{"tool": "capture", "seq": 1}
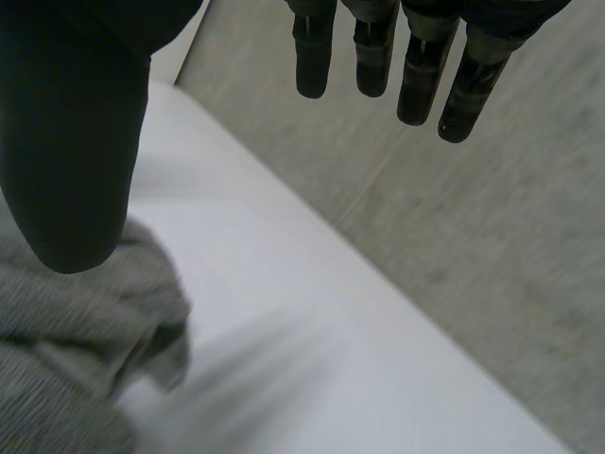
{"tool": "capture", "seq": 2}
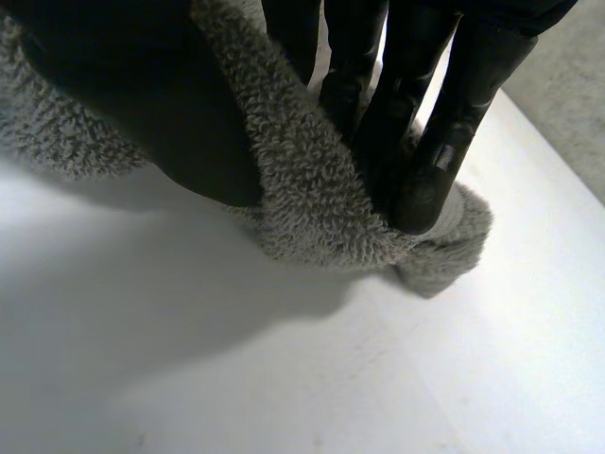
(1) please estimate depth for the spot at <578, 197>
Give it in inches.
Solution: 19.1 inches
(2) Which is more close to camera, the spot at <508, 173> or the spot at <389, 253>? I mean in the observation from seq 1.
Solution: the spot at <508, 173>
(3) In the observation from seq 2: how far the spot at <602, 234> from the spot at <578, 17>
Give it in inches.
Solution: 11.7 inches
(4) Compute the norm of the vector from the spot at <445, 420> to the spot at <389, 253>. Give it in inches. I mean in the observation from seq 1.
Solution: 11.8 inches
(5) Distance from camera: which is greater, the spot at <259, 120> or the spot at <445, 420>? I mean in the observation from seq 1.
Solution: the spot at <259, 120>
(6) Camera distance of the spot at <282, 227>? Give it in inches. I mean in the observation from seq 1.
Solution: 25.3 inches
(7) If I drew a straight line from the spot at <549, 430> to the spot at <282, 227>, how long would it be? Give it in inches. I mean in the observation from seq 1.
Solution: 21.4 inches
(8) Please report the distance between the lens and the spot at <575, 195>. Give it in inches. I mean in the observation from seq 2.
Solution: 19.1 inches
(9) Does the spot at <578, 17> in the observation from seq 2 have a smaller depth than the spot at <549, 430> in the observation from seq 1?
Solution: yes
